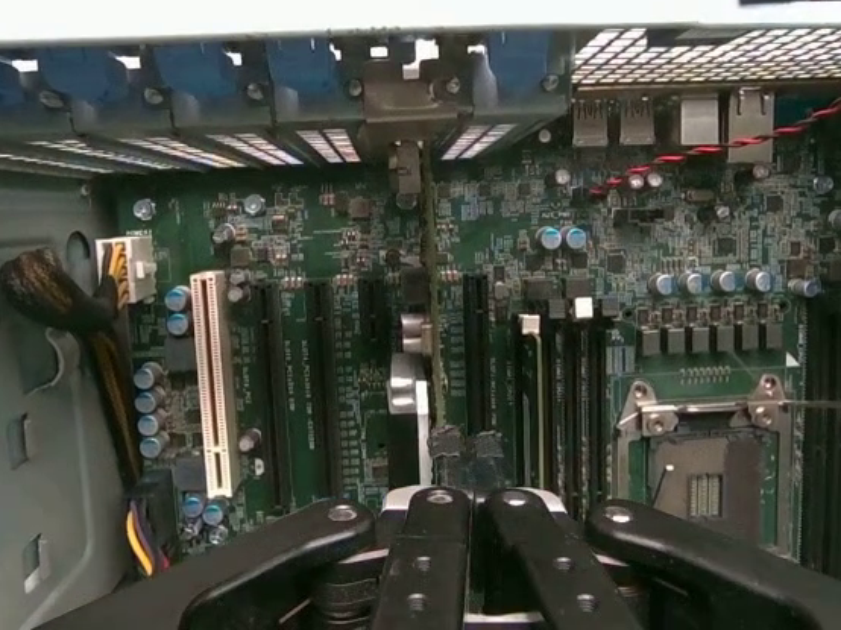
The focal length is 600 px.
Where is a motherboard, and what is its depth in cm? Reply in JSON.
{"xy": [604, 340], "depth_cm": 23.9}
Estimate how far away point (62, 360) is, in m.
0.18
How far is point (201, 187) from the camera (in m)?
0.23
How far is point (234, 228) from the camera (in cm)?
23.1
